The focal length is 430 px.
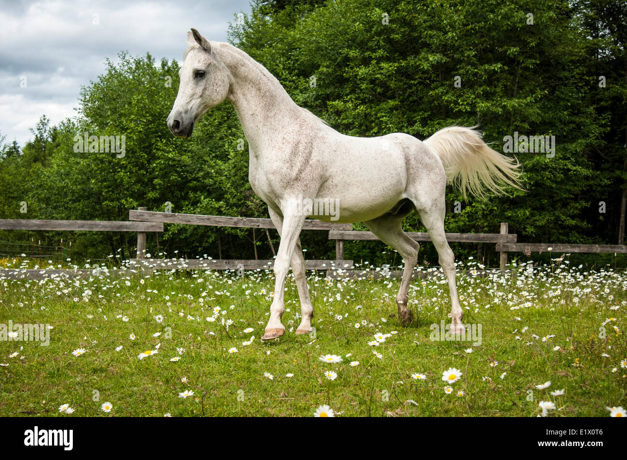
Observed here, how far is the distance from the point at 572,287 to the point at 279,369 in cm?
676

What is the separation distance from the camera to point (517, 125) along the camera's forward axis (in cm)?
1460

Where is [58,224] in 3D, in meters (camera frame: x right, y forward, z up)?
(-5.09, 8.55, 0.11)

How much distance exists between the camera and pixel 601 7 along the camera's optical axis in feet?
59.3

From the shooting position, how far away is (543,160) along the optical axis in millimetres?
13867

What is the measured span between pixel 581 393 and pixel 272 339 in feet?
8.02

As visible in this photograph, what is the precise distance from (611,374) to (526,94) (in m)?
14.3

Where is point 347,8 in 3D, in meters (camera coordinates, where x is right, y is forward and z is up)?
(1.40, 17.62, 9.11)

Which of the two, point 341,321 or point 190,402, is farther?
point 341,321

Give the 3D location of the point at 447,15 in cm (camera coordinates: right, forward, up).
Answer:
(446, 1423, 713)

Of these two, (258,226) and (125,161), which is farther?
(125,161)

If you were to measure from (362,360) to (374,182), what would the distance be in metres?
1.79

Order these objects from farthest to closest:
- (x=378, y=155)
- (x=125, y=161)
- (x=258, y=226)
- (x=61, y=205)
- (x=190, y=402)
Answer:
(x=61, y=205) > (x=125, y=161) > (x=258, y=226) > (x=378, y=155) > (x=190, y=402)

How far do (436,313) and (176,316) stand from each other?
3350mm

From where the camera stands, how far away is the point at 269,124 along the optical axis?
4.15 metres

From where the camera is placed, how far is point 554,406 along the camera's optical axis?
2361mm

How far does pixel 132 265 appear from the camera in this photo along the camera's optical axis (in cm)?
837

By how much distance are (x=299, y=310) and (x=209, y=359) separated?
6.60ft

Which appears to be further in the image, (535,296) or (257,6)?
(257,6)

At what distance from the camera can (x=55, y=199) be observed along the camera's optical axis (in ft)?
68.9

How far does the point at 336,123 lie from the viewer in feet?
52.7

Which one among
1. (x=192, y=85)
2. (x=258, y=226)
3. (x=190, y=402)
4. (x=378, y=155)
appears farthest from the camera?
(x=258, y=226)

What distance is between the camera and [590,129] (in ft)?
51.7
